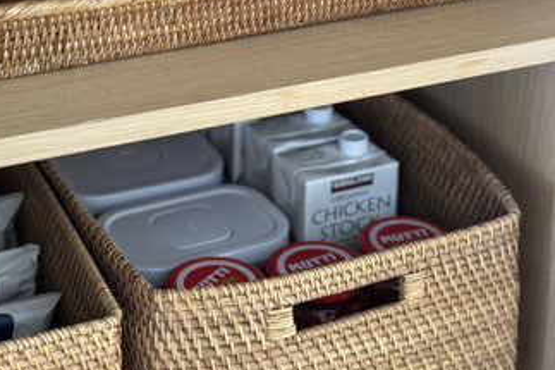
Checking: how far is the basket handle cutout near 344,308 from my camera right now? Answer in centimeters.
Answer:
approximately 137.5 cm
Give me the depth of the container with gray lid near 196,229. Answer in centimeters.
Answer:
approximately 140.3 cm
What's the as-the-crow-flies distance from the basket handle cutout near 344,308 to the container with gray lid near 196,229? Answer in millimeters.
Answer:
approximately 128 mm
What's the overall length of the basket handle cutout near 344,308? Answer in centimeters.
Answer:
approximately 12.3 cm
